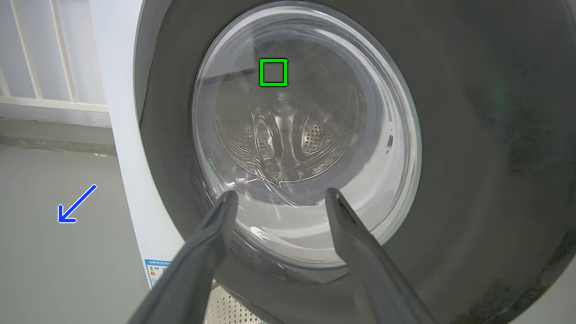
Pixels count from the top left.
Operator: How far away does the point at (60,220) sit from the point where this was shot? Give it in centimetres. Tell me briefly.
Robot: It's about 69.1 cm away.
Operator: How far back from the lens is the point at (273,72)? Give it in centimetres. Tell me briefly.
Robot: 36.4 cm.
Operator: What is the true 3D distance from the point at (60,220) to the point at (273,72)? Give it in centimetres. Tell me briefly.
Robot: I get 86.1 cm.
